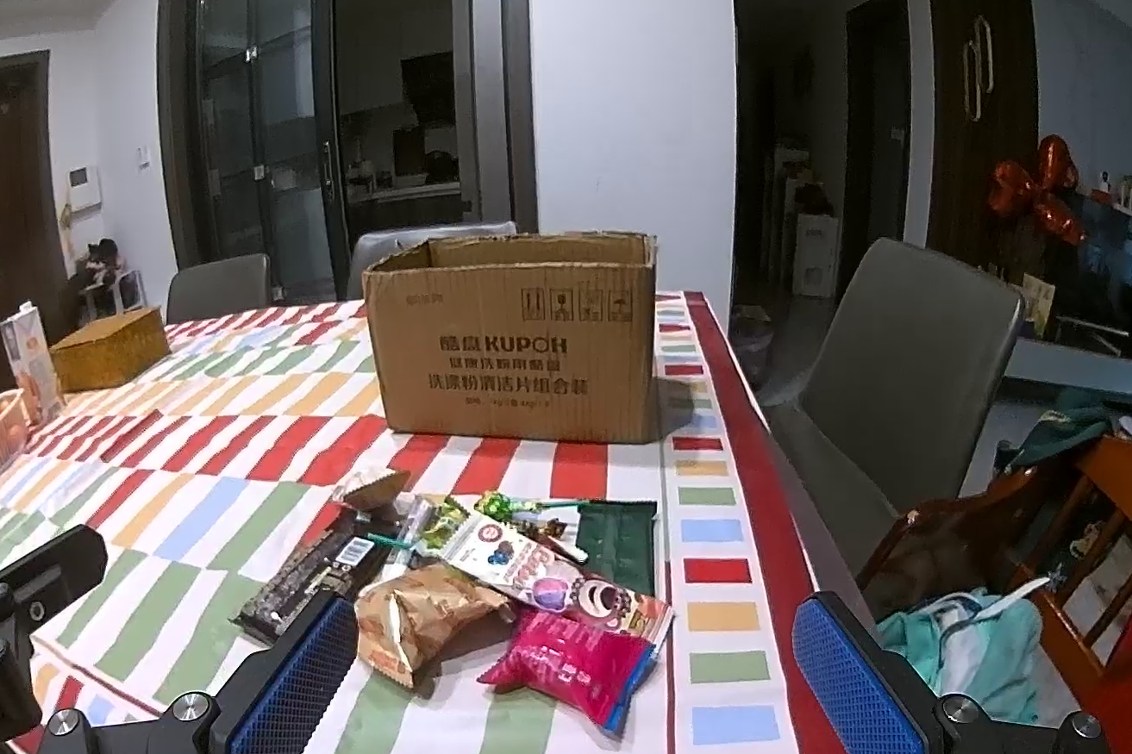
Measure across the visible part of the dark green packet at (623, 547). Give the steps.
Physical size ≈ 4.8 cm
Opposite edges: (576, 547), (655, 548)
Size in pixels = sqrt((655 - 576)^2 + (548 - 547)^2) = 79 px
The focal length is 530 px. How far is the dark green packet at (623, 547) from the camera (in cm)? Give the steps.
Depth = focal length * physical size / size in pixels = 530 * 4.8 / 79 = 32.2 cm
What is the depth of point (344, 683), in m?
0.24
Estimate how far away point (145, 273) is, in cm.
171.1
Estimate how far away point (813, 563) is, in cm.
30.4
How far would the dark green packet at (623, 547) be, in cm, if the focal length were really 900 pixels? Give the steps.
Depth = focal length * physical size / size in pixels = 900 * 4.8 / 79 = 54.7 cm
